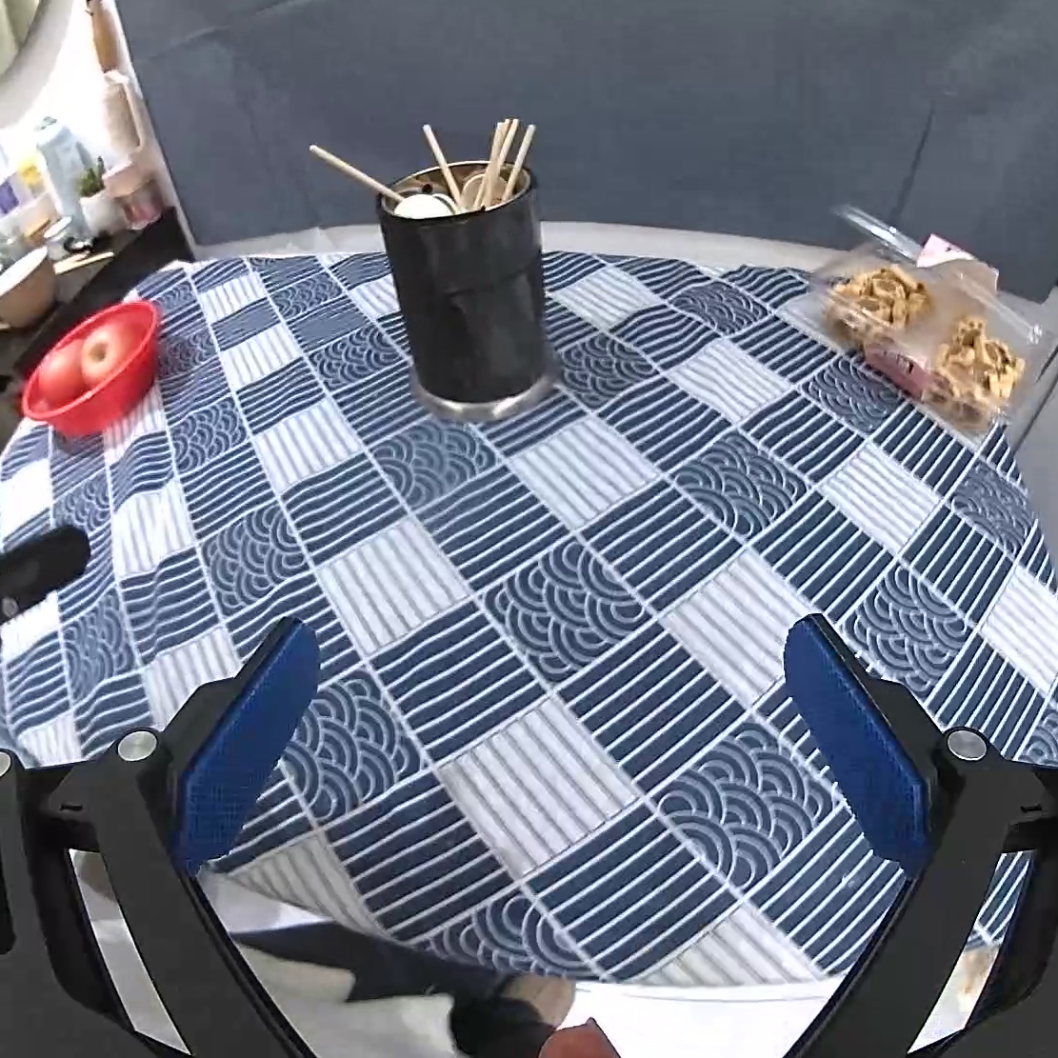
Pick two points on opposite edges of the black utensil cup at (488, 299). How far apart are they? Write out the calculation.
Actual span ≈ 9.7 cm
Edges: (402, 315), (544, 289)
Span in the image = √((544 − 402)² + (315 − 289)²) = 144 px
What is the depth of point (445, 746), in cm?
27.5
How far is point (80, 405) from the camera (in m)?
0.405
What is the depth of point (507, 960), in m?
0.197
